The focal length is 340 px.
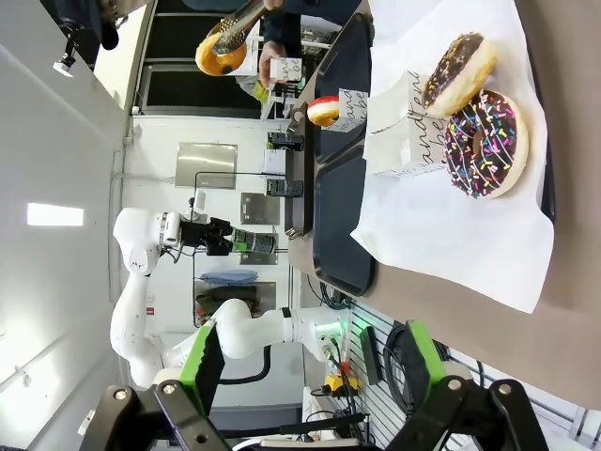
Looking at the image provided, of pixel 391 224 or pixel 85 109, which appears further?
pixel 85 109

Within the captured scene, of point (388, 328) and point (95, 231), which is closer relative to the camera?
point (388, 328)

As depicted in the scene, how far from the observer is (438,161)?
314mm

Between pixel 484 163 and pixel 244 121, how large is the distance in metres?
3.661

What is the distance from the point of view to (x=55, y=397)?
2.061 meters

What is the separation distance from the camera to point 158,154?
3505 mm

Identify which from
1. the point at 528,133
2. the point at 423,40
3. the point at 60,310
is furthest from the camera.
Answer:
the point at 60,310

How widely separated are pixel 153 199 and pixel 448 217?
3.622 m

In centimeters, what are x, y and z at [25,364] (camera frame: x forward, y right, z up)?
(177.5, -192.7, -91.3)

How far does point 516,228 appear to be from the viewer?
0.762ft

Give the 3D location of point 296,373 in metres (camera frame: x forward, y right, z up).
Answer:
(3.566, 0.009, -1.508)

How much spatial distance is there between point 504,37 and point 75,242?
10.516 ft

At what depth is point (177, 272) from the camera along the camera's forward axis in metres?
3.552

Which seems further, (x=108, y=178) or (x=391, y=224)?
(x=108, y=178)

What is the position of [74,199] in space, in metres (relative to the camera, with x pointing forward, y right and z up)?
(2.569, -1.938, 0.321)

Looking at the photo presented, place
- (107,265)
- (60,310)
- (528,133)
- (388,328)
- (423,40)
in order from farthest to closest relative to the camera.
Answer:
(107,265) > (60,310) > (388,328) > (423,40) > (528,133)

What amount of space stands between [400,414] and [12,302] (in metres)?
2.418

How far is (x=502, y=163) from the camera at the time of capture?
21.4 centimetres

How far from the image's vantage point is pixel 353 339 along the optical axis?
0.815 metres

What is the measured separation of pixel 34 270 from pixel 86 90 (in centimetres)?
166.9

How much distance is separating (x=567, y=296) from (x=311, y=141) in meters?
0.725

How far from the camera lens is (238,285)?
355.4 cm

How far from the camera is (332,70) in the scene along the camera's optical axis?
67.9 centimetres
